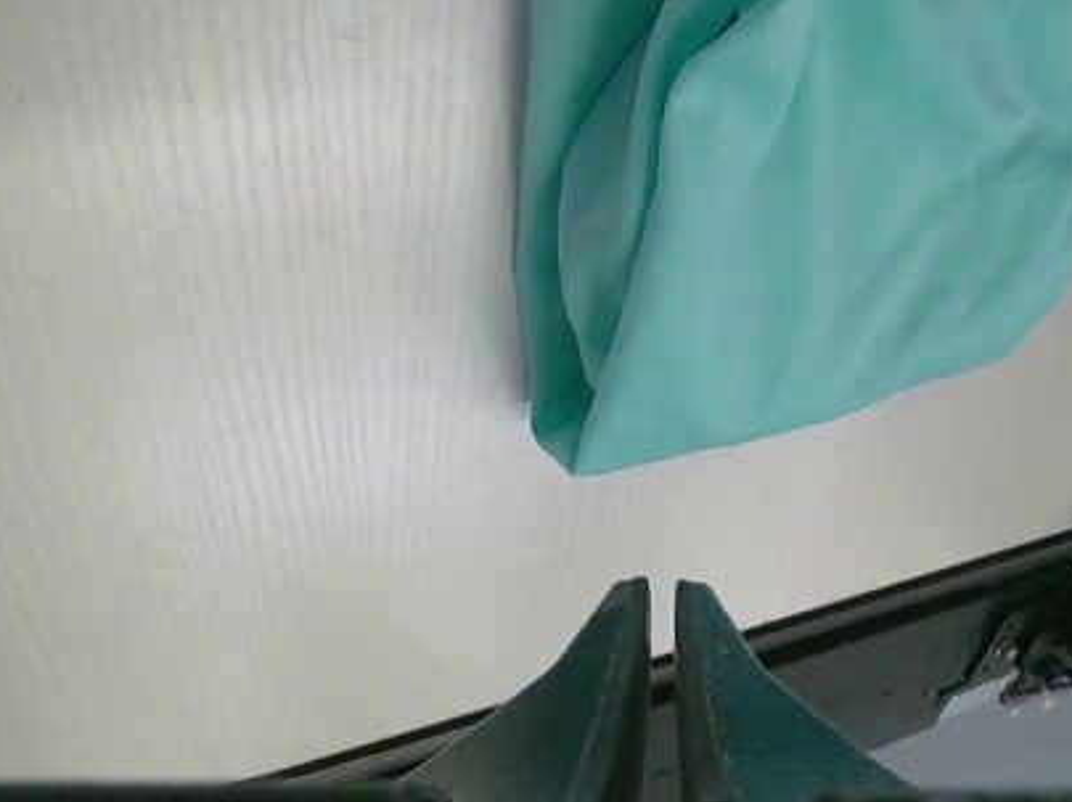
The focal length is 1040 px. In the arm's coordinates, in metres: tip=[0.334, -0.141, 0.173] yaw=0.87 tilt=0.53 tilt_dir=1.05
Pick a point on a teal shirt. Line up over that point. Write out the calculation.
Teal shirt: pixel (850, 67)
Where the gripper would land: (336, 147)
Offset right in the image ≈ 0.118 m
Offset up in the image ≈ 0.008 m
Image right, in the arm's axes = (cos(yaw), sin(yaw)) = (cos(0.87), sin(0.87)) = (0.645, 0.764)
Image up, in the arm's axes = (-sin(yaw), cos(yaw)) = (-0.764, 0.645)
Move = offset right × image right + offset up × image up = 0.118 × (0.645, 0.764) + 0.008 × (-0.764, 0.645) = (0.070, 0.095) m
New position = tip + move = (0.334, -0.141) + (0.070, 0.095) = (0.404, -0.046) m
Distance to move = √(0.070² + 0.095²) = 0.118 m
Lined up to begin with (within 0.02 m)? 0.118 ≥ 0.02, so no
